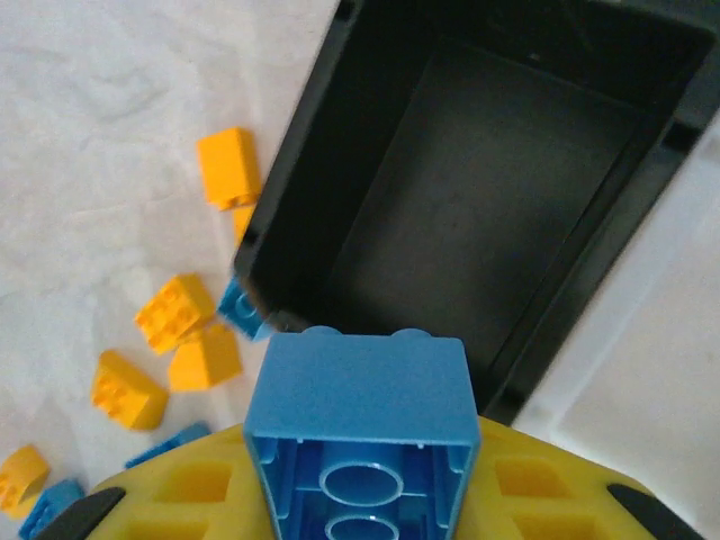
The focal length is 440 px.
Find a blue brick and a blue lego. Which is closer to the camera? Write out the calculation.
Blue brick: pixel (236, 306), depth: about 25.4 cm
Blue lego: pixel (361, 430), depth: about 5.9 cm
Comparison: 5.9 < 25.4
Answer: blue lego
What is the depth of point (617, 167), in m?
0.185
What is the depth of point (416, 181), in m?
0.226
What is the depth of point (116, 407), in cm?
30.6
